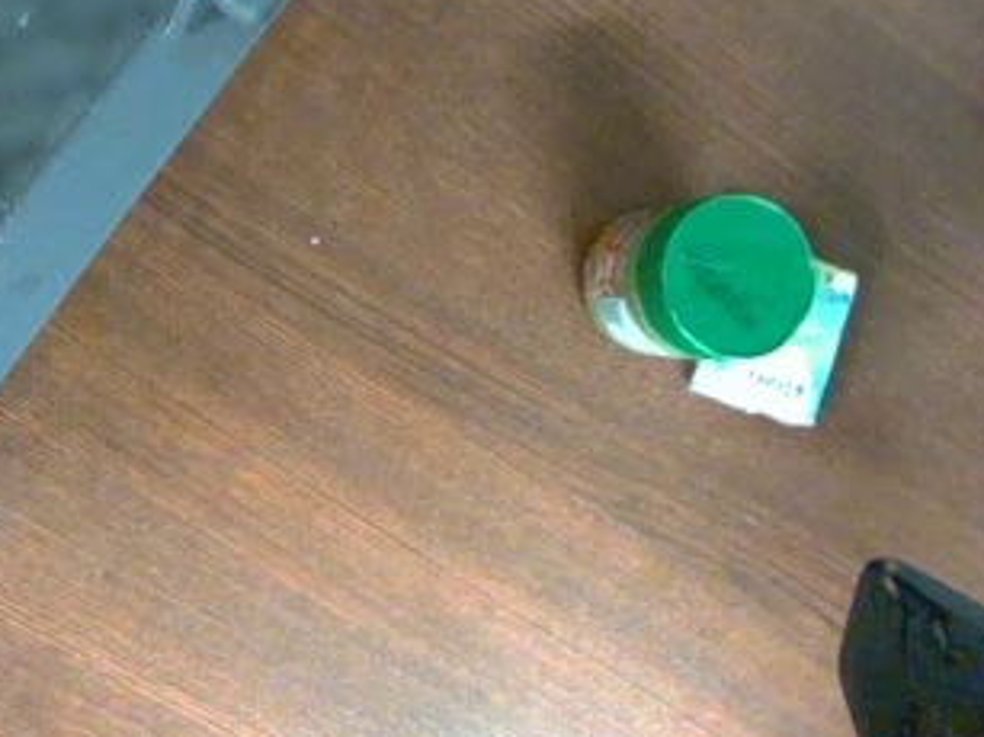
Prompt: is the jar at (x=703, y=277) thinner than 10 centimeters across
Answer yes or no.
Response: Yes.

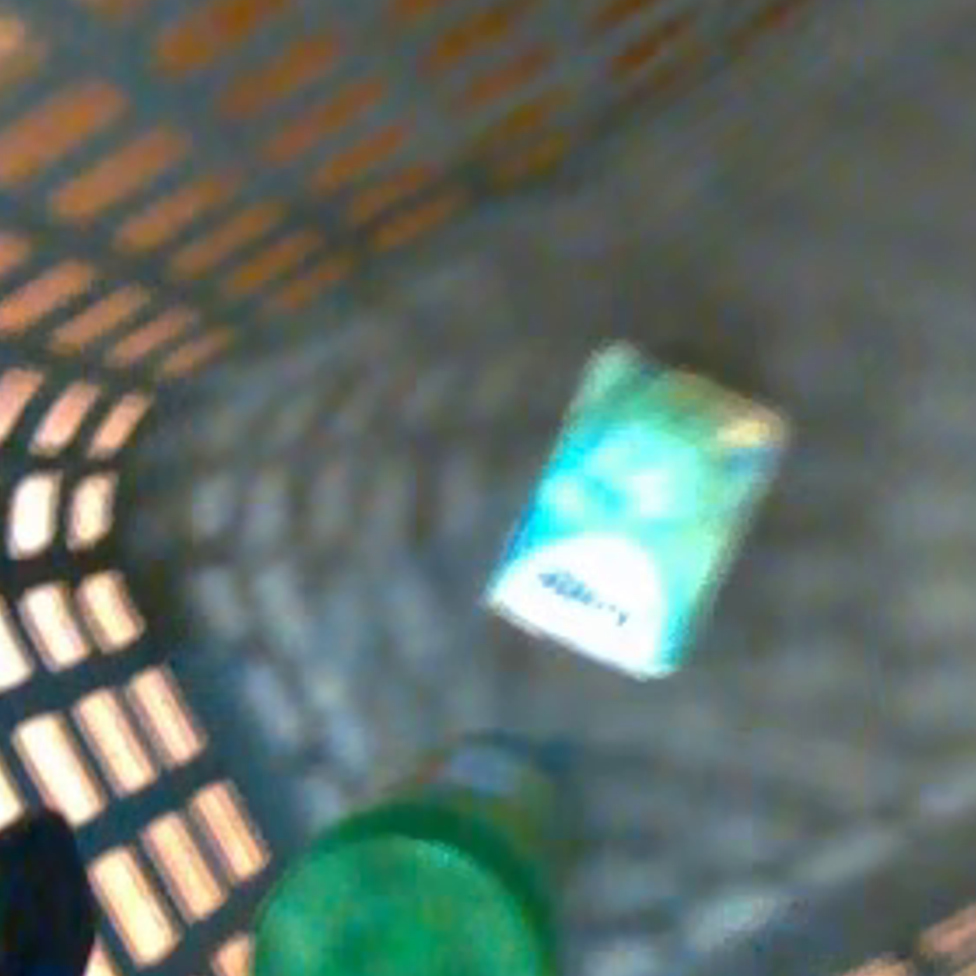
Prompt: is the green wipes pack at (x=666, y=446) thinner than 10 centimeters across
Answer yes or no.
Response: Yes.

